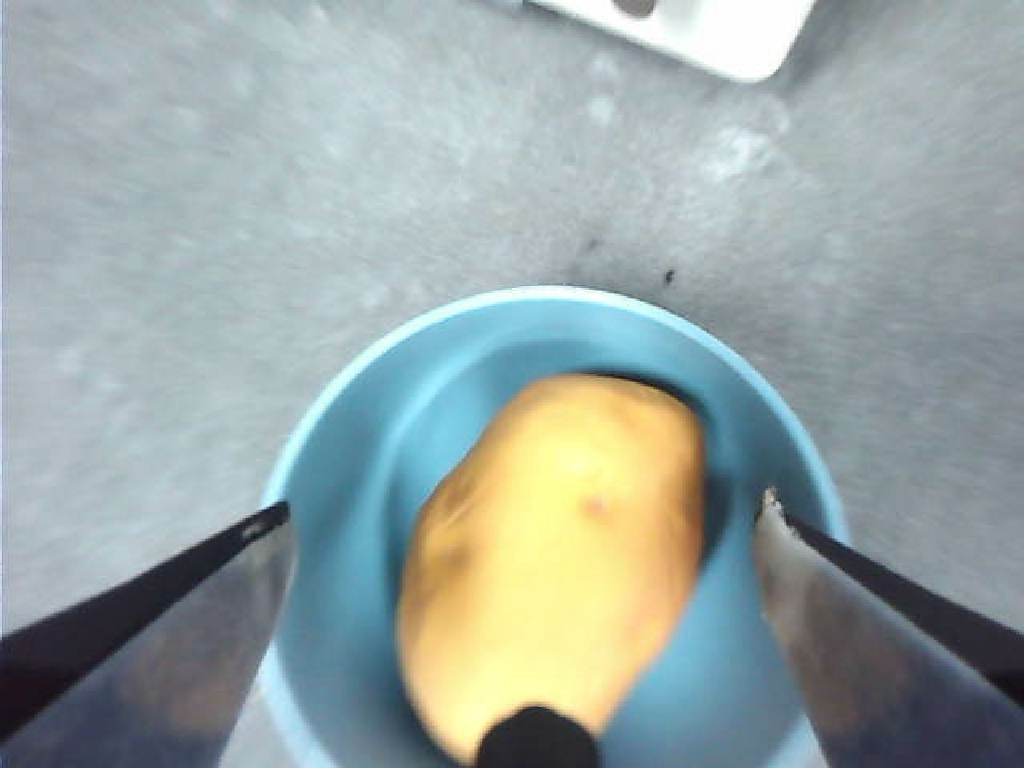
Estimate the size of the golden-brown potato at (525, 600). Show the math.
Real size: about 9.3 cm
Edges: (428, 732), (676, 398)
Size in the image = sqrt((676 - 428)^2 + (732 - 398)^2) = 416 px
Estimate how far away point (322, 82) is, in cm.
22.7
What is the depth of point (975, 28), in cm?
21.9
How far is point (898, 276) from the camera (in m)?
0.209
